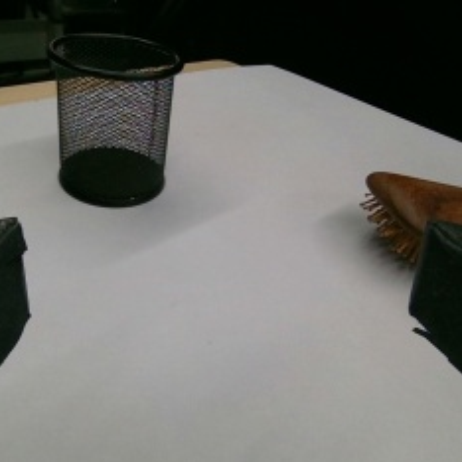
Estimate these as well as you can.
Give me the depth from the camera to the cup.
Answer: 254 mm
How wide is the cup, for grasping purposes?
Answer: 73 mm
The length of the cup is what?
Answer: 126 mm
